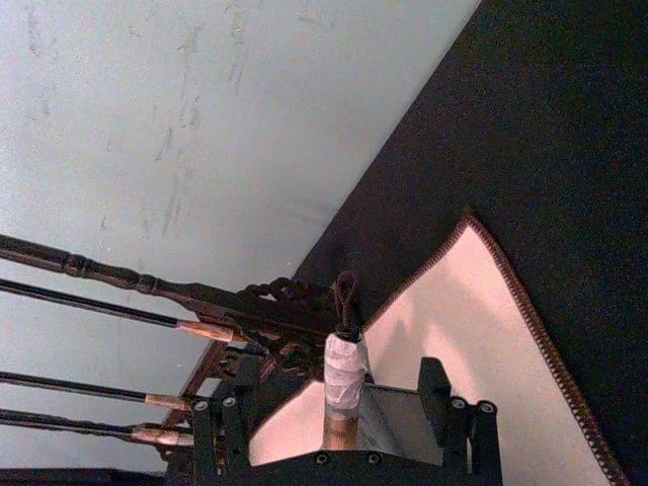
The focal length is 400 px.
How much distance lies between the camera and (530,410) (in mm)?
172

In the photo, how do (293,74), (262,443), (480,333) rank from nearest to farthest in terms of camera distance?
(480,333), (293,74), (262,443)

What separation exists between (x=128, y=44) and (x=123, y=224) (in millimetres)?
190

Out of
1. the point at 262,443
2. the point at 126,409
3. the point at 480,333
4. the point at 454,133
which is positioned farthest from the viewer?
the point at 126,409

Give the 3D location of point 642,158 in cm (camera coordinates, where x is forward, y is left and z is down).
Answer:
(16.1, -13.1, -3.5)

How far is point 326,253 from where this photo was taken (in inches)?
16.54

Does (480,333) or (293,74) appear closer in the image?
(480,333)

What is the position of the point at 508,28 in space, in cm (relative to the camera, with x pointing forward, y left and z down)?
(25.7, -12.2, -14.0)

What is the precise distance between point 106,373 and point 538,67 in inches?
27.35

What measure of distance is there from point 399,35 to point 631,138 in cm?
19.8

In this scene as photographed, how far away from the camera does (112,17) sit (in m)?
0.285

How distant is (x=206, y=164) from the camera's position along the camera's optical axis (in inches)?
14.90

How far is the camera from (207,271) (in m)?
0.485

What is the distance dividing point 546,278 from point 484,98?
0.442 ft

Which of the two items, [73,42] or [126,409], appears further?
[126,409]

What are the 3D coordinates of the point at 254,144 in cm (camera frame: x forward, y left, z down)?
(36.8, 6.2, -9.2)

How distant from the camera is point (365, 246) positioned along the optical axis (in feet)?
1.157

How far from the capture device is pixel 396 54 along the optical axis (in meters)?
0.320

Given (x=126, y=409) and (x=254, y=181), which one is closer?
(x=254, y=181)

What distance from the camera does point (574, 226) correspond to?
0.179 metres

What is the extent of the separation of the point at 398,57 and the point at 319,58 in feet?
0.211

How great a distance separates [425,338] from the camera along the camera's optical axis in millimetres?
245

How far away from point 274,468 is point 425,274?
17.6 centimetres
